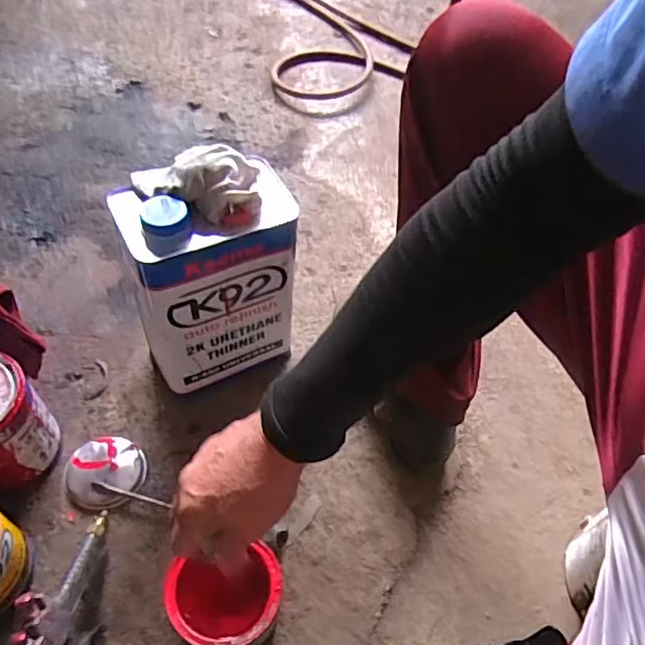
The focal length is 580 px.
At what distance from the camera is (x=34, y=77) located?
1142mm

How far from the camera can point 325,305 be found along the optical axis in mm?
854

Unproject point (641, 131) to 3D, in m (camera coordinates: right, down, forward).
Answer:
(0.131, -0.078, 0.241)

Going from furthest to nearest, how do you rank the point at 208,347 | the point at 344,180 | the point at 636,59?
the point at 344,180, the point at 208,347, the point at 636,59

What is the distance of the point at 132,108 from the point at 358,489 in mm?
827

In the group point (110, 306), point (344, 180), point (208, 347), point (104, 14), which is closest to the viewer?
point (208, 347)

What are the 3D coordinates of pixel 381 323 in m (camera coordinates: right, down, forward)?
(0.037, 0.002, 0.360)

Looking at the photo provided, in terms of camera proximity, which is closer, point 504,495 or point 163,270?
point 163,270

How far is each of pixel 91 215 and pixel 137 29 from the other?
575 mm

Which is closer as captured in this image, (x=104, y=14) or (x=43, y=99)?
(x=43, y=99)

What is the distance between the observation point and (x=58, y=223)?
90.9 centimetres

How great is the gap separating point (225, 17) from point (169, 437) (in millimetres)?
1024

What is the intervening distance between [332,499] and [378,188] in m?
0.579

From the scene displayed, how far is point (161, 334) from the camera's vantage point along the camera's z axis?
611 millimetres

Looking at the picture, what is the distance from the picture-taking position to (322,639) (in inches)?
22.70

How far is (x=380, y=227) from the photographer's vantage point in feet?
3.202

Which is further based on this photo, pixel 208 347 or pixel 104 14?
pixel 104 14

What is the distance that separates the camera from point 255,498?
0.381 meters

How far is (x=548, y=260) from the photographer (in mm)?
332

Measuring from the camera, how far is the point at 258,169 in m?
0.581

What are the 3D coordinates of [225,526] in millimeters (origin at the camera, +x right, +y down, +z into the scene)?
(-68, 144, 398)

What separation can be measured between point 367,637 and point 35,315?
1.941 feet

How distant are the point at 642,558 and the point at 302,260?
25.59 inches
